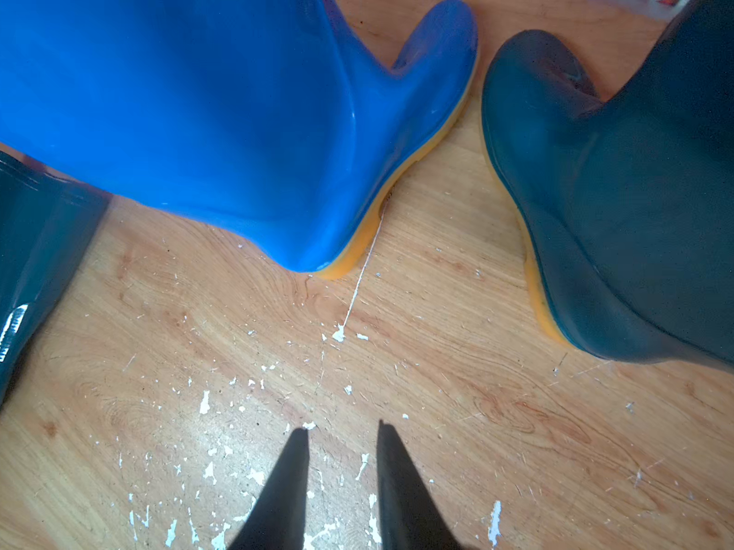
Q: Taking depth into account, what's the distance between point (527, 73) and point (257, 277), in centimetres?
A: The distance is about 27.7 cm.
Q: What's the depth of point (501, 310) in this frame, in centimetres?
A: Maybe 26.5 cm.
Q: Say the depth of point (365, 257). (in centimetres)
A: It's about 28.7 cm away.
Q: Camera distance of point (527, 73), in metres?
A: Close to 0.242 m.
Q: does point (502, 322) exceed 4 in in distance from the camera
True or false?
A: true
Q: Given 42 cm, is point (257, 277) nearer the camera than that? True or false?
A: true
